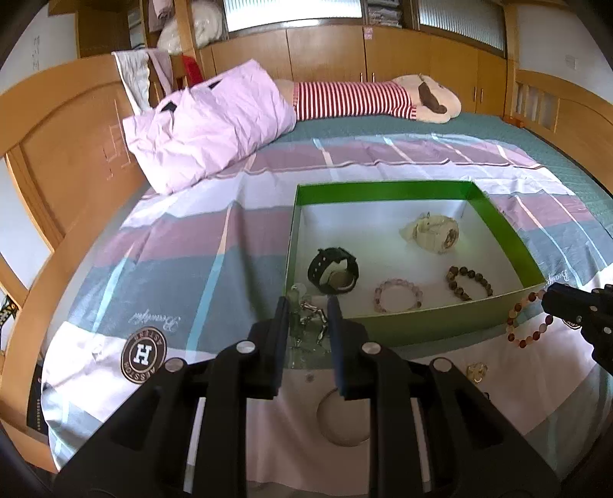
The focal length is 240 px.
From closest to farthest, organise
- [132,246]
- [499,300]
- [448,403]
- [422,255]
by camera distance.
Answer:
[448,403] < [499,300] < [422,255] < [132,246]

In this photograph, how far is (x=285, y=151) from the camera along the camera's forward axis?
62.1 centimetres

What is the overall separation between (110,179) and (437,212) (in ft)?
2.343

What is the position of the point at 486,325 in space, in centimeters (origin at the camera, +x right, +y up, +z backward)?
(19.7, -8.8, -19.0)

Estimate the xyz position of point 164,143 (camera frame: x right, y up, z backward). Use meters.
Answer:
(-0.379, 0.269, -0.505)

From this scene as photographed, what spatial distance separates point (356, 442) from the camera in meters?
0.145

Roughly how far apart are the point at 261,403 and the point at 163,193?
51.8cm

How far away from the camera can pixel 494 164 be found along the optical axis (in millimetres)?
486

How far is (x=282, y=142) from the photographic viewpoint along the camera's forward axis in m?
0.680

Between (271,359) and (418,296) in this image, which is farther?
(418,296)

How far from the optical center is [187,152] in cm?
51.2

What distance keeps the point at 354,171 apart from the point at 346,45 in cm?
90.2

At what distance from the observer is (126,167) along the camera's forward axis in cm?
47.6

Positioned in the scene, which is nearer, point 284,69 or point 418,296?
point 418,296

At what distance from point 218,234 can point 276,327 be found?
315 mm

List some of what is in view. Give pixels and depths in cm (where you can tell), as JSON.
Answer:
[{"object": "pink pillow", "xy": [207, 130], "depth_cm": 52.3}, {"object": "cream watch", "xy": [431, 232], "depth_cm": 28.1}, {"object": "pink bead bracelet", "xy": [399, 295]}, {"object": "metal bangle", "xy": [343, 418]}, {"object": "silver chain bracelet", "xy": [308, 320]}, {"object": "brown bead bracelet", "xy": [469, 282]}]

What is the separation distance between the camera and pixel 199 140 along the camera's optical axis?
52.2cm

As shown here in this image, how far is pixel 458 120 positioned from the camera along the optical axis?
840 millimetres
